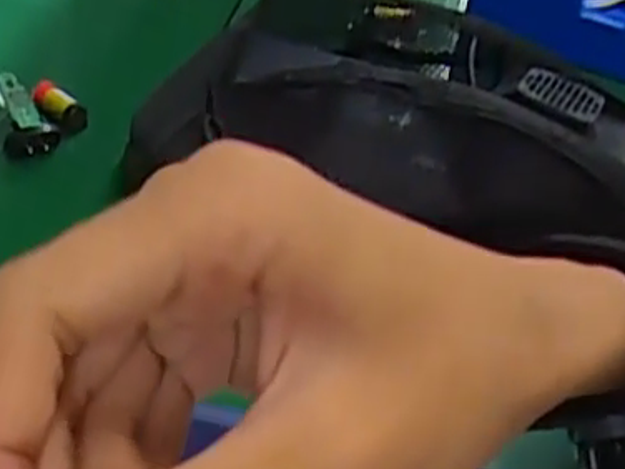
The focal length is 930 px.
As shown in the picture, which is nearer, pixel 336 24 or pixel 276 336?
pixel 276 336

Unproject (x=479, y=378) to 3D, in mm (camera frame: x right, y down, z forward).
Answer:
(30, 26, 174)

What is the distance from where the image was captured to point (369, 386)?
160 millimetres

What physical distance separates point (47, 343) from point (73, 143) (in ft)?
1.38

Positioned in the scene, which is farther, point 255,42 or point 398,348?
point 255,42

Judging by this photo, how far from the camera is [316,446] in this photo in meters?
0.15

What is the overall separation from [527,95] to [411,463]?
1.144 feet

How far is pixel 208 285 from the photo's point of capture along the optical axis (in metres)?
0.15

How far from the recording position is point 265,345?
161 millimetres

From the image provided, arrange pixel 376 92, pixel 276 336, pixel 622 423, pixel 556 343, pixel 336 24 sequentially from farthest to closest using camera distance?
pixel 336 24
pixel 376 92
pixel 622 423
pixel 556 343
pixel 276 336

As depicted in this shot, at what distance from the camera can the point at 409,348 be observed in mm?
164

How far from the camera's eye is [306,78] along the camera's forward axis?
48.3 cm

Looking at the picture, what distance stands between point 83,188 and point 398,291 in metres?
0.42

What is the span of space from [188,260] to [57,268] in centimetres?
2.1

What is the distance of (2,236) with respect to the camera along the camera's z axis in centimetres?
55.1

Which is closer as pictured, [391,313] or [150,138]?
[391,313]

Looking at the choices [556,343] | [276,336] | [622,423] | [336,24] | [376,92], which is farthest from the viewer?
[336,24]

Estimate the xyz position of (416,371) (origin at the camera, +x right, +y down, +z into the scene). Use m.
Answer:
(0.018, 0.024, 0.164)

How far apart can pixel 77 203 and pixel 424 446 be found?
423 millimetres

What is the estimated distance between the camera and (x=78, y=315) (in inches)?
5.73

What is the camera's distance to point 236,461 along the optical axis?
154 mm

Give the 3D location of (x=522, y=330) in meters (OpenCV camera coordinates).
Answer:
(0.041, 0.019, 0.188)

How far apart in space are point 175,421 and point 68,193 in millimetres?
377
